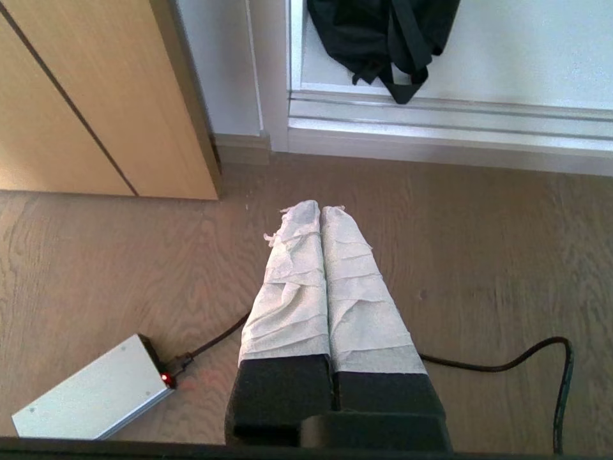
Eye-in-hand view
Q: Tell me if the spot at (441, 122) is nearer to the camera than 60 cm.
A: no
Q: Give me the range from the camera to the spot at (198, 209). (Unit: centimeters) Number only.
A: 77.3
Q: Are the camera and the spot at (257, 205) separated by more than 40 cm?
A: yes
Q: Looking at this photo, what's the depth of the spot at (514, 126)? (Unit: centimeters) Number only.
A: 78.9
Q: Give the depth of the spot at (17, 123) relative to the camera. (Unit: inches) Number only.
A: 22.0
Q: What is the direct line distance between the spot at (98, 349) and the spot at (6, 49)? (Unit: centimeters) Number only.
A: 46.2
